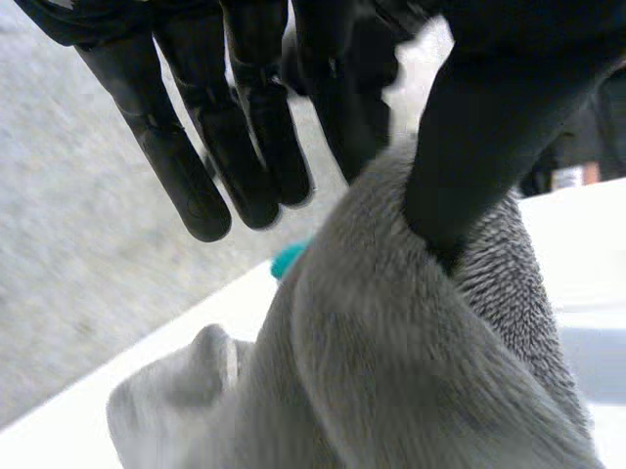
Checking: how far is the point at (45, 206) from my camera right now?
[a] 24 inches
[b] 79 inches
[c] 36 inches
[d] 53 inches
[a] 24 inches
What's the camera's distance to the point at (186, 254)?
[a] 6 inches
[b] 10 inches
[c] 18 inches
[d] 31 inches
[d] 31 inches
Find the distance between the point at (5, 112) and the camera.
[a] 24 inches
[b] 6 inches
[c] 45 inches
[d] 12 inches
[a] 24 inches
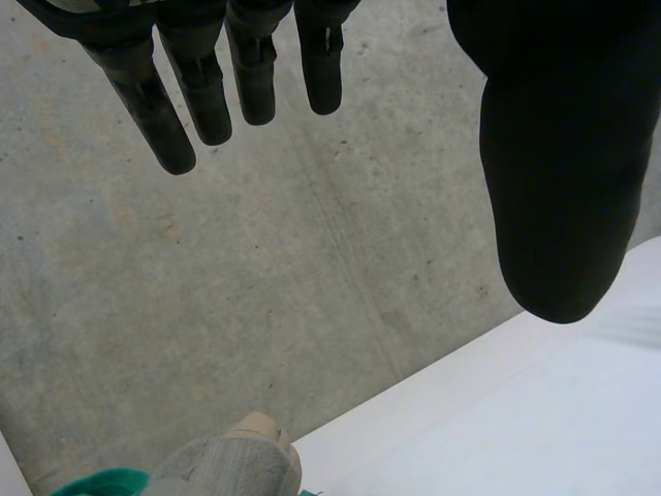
Checking: how far is the point at (484, 226) from my camera right now?
[a] 121 inches
[b] 30 inches
[c] 76 inches
[d] 48 inches
[b] 30 inches
What's the camera's distance to the point at (416, 290)?
[a] 29 inches
[b] 15 inches
[c] 56 inches
[a] 29 inches
Find the distance between the concrete wall at (258, 258) and the camera.
[a] 26 inches
[b] 123 inches
[c] 57 inches
[a] 26 inches
